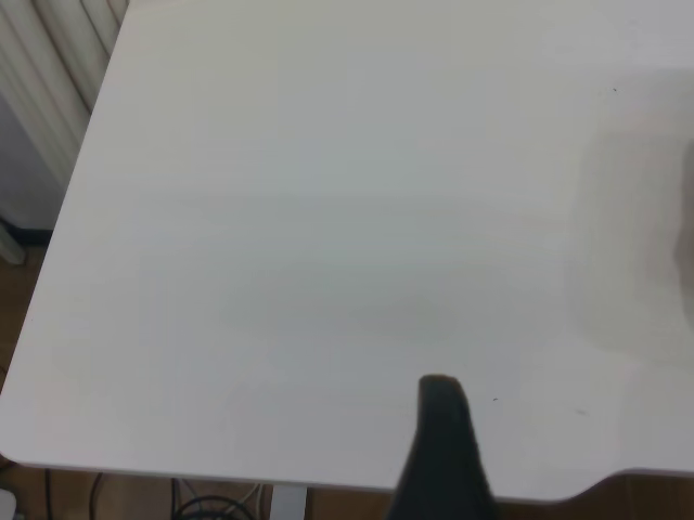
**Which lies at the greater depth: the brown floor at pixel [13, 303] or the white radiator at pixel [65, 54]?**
The brown floor

